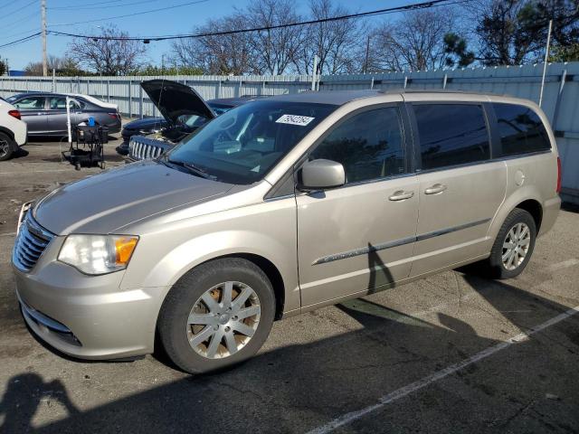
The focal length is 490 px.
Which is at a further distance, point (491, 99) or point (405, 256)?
point (491, 99)

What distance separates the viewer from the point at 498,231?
4586mm

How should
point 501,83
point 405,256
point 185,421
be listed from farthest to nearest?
1. point 501,83
2. point 405,256
3. point 185,421

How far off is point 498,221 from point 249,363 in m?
2.70

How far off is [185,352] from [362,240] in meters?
1.44

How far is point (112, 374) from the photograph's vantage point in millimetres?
3064

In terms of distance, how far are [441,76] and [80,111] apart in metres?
10.4

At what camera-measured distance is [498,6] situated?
3475cm

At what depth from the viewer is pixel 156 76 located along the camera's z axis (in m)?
29.4

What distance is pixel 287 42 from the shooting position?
160ft

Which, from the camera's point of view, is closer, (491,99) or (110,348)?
(110,348)

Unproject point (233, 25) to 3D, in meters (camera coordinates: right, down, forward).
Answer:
(-5.62, -19.32, 49.66)

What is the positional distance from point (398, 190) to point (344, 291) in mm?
857

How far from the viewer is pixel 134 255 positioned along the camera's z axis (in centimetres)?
269

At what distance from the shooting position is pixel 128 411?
107 inches

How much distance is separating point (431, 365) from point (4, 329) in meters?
3.02

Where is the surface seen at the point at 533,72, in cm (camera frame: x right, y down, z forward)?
(448, -265, 904)

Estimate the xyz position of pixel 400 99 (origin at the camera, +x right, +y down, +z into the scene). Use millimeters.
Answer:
(876, -933, 3889)

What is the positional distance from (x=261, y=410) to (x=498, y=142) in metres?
3.22

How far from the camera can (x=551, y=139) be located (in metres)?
5.04

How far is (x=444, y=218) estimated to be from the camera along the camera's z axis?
13.2ft

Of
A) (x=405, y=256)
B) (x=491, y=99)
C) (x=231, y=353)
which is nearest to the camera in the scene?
(x=231, y=353)

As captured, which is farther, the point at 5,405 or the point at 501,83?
the point at 501,83
